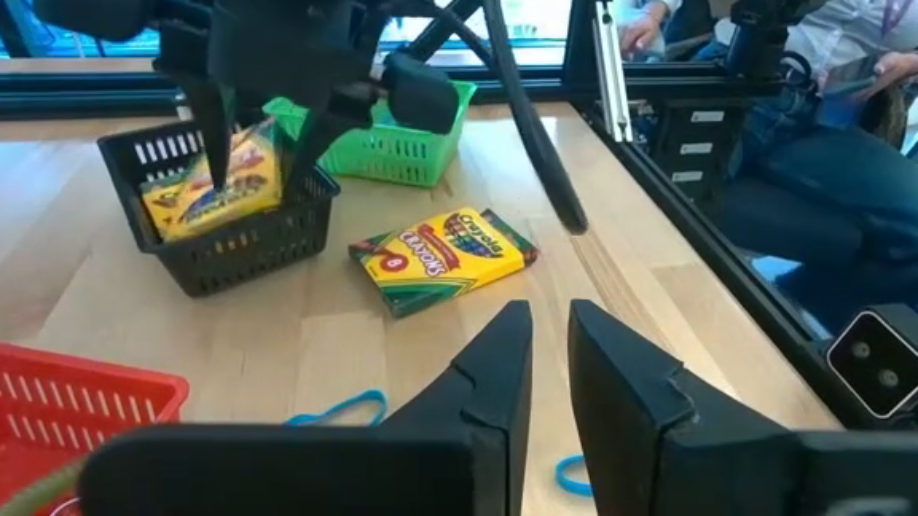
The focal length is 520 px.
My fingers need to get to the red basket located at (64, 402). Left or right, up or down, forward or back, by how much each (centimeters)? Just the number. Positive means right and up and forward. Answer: [-19.2, -8.3, 7.9]
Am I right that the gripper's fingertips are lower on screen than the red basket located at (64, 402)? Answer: no
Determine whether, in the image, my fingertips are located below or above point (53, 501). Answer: above
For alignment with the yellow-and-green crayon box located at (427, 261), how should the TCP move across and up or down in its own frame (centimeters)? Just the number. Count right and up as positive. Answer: [-5.8, -7.7]
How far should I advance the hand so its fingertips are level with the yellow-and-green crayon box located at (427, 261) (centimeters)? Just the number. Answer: 21.6
